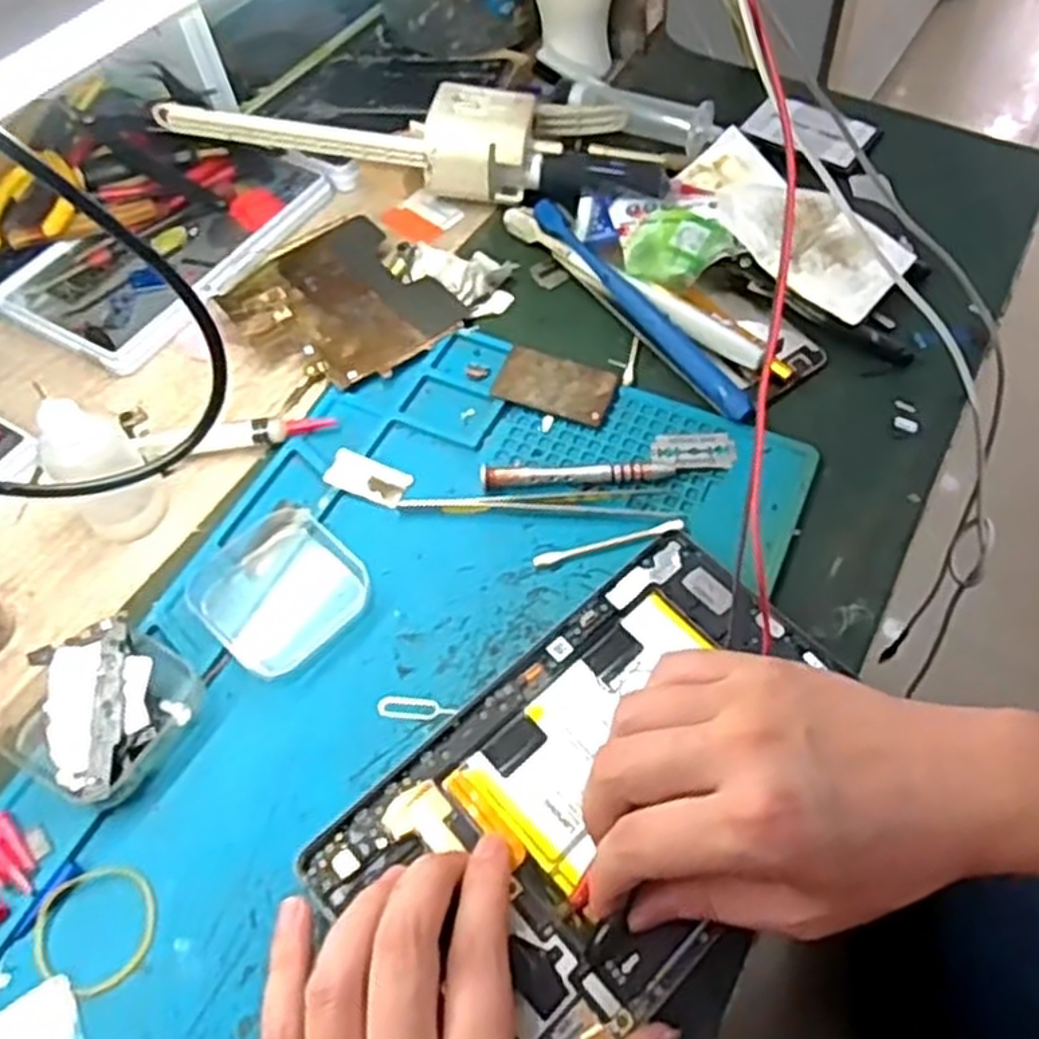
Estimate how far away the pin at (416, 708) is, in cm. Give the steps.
Edge pixels: (375, 706), (455, 712)
Actual span parallel to the image plane ≈ 3.3 cm
Span in pixels = √((455 - 375)² + (712 - 706)²) = 80 px
Focal length ≈ 930 px
Depth = focal length · actual span / span in pixels = 930 · 3.3 / 80 = 38.4 cm
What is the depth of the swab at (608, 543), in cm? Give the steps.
Edge pixels: (531, 565), (685, 523)
Actual span parallel to the image plane ≈ 7.4 cm
Span in pixels = √((685 - 531)² + (565 - 523)²) = 160 px
Depth = focal length · actual span / span in pixels = 930 · 7.4 / 160 = 43.0 cm
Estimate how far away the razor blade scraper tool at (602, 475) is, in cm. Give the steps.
Edge pixels: (482, 479), (721, 469)
Actual span parallel to the image plane ≈ 11.7 cm
Span in pixels = √((721 - 482)² + (479 - 469)²) = 239 px
Depth = focal length · actual span / span in pixels = 930 · 11.7 / 239 = 45.5 cm
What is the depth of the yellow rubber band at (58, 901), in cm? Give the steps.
Edge pixels: (94, 868), (94, 998)
Actual span parallel to the image plane ≈ 4.7 cm
Span in pixels = 998 - 868 = 130 px
Depth = focal length · actual span / span in pixels = 930 · 4.7 / 130 = 33.6 cm
